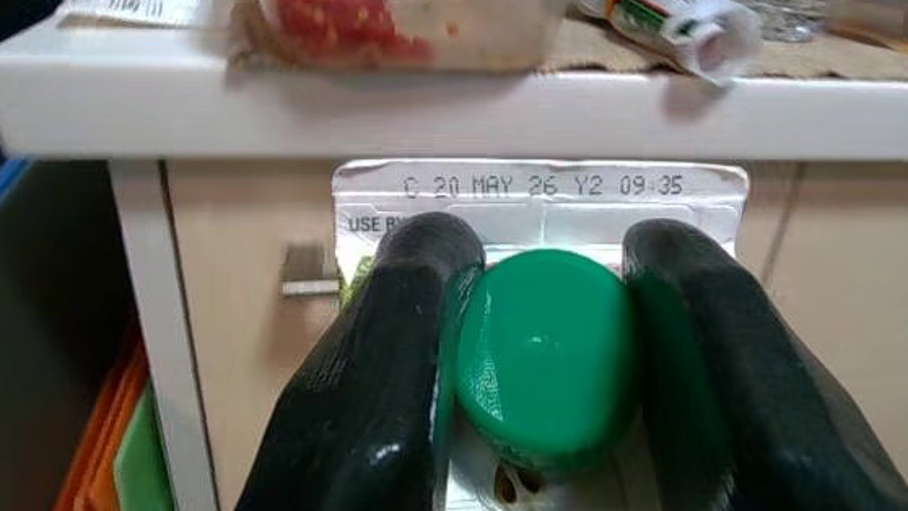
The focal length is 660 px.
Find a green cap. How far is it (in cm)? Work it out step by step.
Position in the image: (545, 349)
Edge pixels: (547, 249), (547, 471)
Size in pixels = 471 - 249 = 222 px
Actual size ~ 2.9 cm
Distance from the camera = focal length * actual size / size in pixels = 660 * 2.9 / 222 = 8.6 cm
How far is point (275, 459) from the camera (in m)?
0.058
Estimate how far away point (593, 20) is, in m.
0.319
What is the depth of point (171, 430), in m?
0.312
